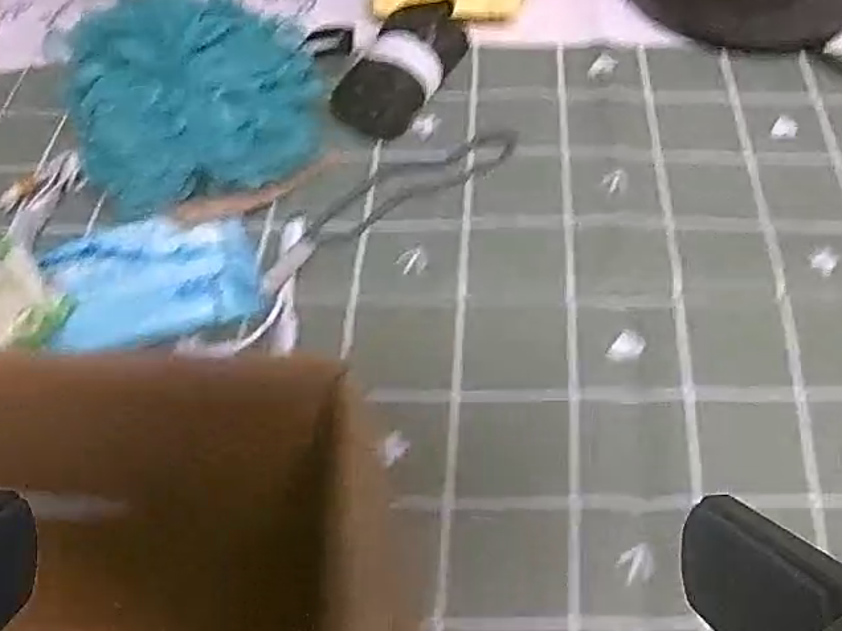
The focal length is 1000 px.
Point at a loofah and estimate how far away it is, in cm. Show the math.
Pixel: (189, 93)
Edge pixels: (71, 120), (310, 62)
Apparent size = √((310 − 71)² + (120 − 62)²) = 246 px
True size ≈ 11.5 cm
Depth = focal length × true size ÷ apparent size = 1000 × 11.5 ÷ 246 = 46.7 cm
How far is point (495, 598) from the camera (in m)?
0.342
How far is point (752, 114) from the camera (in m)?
0.500
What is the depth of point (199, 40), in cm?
44.4
